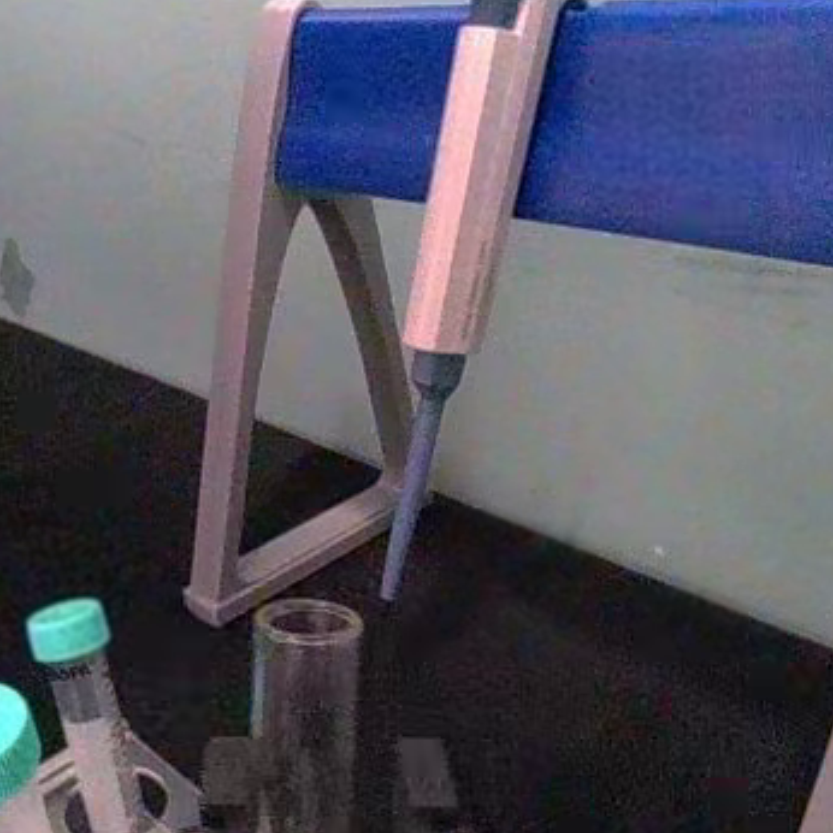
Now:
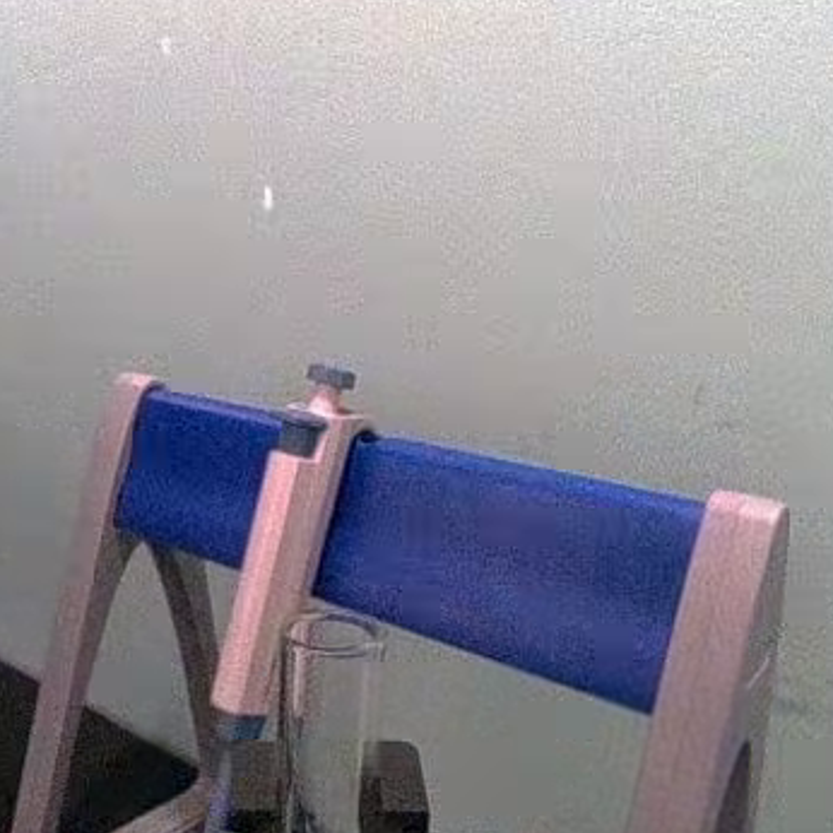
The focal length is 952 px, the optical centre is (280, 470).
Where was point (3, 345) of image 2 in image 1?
[134, 32]
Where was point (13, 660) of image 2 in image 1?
[182, 384]
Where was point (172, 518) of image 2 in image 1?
[340, 158]
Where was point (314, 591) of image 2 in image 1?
[516, 210]
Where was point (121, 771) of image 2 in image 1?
[305, 468]
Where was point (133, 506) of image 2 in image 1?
[295, 152]
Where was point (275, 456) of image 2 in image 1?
[466, 31]
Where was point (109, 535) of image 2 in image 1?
[271, 193]
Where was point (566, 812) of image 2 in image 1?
[807, 476]
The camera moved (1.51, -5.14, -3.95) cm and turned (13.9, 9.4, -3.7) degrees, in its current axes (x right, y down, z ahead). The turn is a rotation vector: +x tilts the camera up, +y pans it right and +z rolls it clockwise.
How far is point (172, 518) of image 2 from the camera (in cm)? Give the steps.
Match in image 1: (340, 158)
Lens distortion: small
Without the rotation = (340, 158) rotated by (-13.9, -9.4, 3.7) degrees = (195, 399)
Shift in y = 399 - 518 = -119 px
Pixels from centre = 399 - 470 = -71 px
Depth = (focal length · move down - pixels from centre · move ahead) / shift = (952 · (-5.14) - (-71) · (-3.95)) / (-119) = (-4893.28 - 280.45) / (-119) = -5173.73 / (-119) = 43.5 cm
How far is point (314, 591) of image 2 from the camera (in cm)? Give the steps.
Match in image 1: (516, 210)
Lens distortion: small
Without the rotation = (516, 210) rotated by (-13.9, -9.4, 3.7) degrees = (358, 461)
Shift in y = 461 - 591 = -130 px
Pixels from centre = 461 - 470 = -9 px
Depth = (focal length · move down - pixels from centre · move ahead) / shift = (952 · (-5.14) - (-9) · (-3.95)) / (-130) = (-4893.28 - 35.55) / (-130) = -4928.83 / (-130) = 37.9 cm
